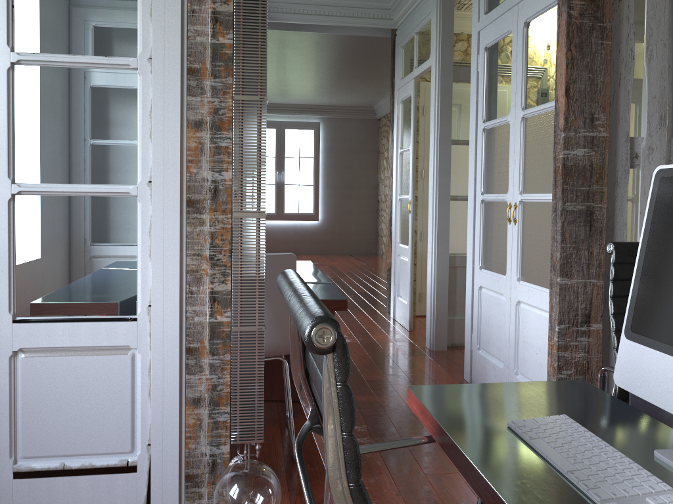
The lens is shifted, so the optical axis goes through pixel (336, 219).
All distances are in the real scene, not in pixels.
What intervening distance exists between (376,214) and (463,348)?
756cm

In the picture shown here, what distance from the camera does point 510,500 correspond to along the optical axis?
80 cm

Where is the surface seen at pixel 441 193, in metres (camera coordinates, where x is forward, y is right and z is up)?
(4.38, 0.79, 0.20)

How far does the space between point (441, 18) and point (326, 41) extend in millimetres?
2769

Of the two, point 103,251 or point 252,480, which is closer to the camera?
point 252,480

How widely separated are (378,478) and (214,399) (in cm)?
82

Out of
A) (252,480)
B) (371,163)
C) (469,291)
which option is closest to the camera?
(252,480)

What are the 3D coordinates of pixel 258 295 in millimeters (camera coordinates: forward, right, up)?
(2016, -270, -264)

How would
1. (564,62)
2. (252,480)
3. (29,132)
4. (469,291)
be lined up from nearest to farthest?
(252,480) < (29,132) < (564,62) < (469,291)

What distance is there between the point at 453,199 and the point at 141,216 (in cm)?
298

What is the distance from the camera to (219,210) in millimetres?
2001

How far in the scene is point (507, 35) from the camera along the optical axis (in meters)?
3.20

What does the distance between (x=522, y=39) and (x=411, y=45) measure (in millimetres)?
2208

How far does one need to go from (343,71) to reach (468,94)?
4.24m

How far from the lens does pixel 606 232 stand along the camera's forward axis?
7.10 feet

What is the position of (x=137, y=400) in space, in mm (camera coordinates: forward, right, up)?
(2022, -693, -630)

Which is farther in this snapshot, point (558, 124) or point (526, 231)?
point (526, 231)

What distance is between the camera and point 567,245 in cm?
210

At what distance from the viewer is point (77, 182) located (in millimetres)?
1964

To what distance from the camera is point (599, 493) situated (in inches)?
31.8

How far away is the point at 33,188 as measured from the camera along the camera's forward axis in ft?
6.34

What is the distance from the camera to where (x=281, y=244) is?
11.7 metres

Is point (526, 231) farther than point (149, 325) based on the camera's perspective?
Yes
